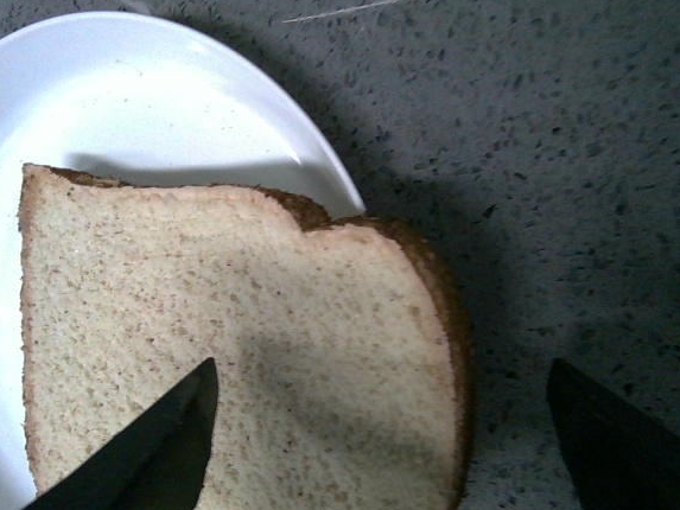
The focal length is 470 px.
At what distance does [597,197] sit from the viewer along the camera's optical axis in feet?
0.359

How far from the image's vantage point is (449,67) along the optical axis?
0.119 metres

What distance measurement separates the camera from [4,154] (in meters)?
0.158

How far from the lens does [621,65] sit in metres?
0.107

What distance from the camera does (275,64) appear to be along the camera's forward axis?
13.4 cm

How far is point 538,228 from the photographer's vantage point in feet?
0.373

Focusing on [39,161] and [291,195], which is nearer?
[291,195]

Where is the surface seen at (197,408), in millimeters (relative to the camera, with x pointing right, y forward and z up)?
(-26, 84, -28)

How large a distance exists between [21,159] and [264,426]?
0.124 meters

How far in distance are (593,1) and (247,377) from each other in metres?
0.118

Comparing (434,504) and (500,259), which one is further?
(500,259)

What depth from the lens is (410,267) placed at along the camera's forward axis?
89 millimetres

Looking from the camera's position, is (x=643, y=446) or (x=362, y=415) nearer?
(x=643, y=446)

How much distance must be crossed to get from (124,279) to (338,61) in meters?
0.084

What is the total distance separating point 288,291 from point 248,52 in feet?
0.249

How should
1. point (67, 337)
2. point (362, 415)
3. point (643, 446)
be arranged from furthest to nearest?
point (67, 337)
point (362, 415)
point (643, 446)

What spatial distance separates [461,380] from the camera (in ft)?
0.294

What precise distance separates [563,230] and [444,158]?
33 millimetres

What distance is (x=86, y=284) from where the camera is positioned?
0.136 m

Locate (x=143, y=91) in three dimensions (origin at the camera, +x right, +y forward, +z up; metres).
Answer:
(-0.058, 0.139, 0.048)

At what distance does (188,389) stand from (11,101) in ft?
0.405

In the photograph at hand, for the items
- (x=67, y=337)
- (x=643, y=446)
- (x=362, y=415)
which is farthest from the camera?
(x=67, y=337)

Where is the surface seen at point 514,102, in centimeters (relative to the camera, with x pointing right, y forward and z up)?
(4.2, 11.4, 3.7)
